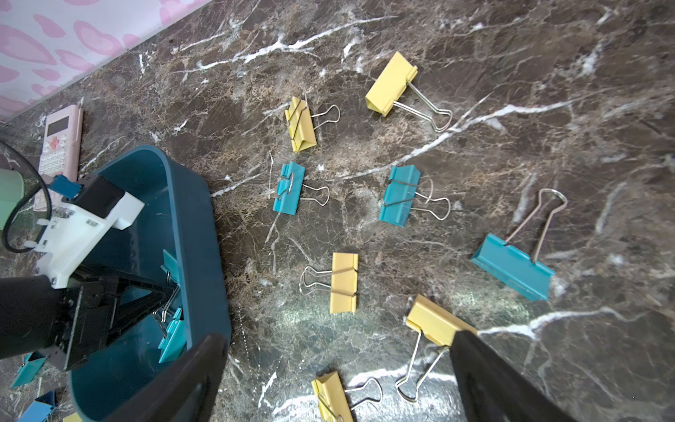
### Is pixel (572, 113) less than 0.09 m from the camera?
No

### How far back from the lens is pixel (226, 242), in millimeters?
283 mm

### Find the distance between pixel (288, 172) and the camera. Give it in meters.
0.262 m

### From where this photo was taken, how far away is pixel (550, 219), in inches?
7.5 in

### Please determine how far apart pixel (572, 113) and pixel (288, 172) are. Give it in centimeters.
26.1 cm

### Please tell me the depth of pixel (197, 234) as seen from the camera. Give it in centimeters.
24.3 cm

